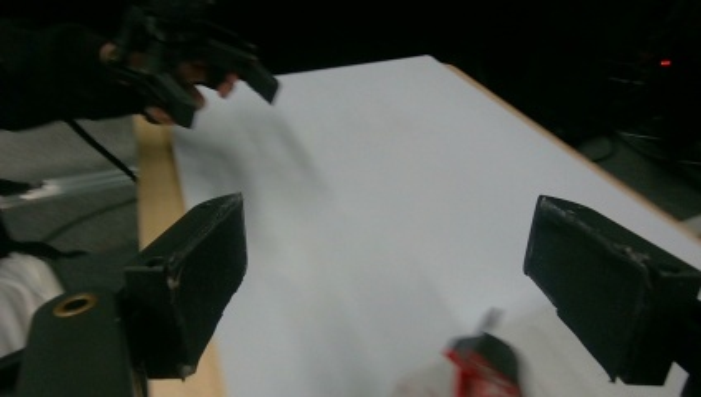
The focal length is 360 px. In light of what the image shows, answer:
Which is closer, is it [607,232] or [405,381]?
[607,232]

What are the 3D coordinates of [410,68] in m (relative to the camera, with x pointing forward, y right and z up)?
(0.679, 0.115, 0.245)

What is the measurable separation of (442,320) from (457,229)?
11.3 centimetres

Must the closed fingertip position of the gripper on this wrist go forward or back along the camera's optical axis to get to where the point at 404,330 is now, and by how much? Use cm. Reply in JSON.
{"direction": "forward", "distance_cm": 18.8}

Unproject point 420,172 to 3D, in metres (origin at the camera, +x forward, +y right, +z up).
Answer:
(0.455, 0.090, 0.032)

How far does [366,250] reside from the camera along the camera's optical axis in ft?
1.179

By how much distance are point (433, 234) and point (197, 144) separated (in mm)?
319

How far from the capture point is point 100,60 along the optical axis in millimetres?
369

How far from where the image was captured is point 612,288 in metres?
0.069

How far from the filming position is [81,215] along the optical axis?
3.914 feet

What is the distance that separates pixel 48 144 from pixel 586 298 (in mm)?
1890

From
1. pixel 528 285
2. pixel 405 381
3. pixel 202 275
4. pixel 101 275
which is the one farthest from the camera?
pixel 101 275

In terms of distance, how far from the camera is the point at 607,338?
7.1cm

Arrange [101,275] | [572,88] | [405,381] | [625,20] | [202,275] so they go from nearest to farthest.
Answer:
[202,275] < [405,381] < [101,275] < [625,20] < [572,88]

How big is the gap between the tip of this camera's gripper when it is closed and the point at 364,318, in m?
0.216

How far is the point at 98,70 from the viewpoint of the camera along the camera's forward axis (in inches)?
14.63

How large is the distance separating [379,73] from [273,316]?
0.496 metres

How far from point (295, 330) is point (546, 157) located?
40.9cm

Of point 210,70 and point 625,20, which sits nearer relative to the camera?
point 210,70

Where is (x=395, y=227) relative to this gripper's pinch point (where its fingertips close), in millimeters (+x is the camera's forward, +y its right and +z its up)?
(272, 40, -25)

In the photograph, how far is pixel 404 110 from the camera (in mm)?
566

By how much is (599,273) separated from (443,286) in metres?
0.272

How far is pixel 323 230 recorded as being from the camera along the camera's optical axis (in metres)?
0.375

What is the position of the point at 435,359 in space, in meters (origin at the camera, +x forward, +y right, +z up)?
(0.284, 0.068, -0.128)

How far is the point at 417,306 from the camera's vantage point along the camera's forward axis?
31.7cm

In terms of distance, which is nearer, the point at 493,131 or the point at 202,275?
the point at 202,275

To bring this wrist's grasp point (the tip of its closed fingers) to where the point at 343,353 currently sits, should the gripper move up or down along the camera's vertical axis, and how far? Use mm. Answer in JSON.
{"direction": "down", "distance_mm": 116}
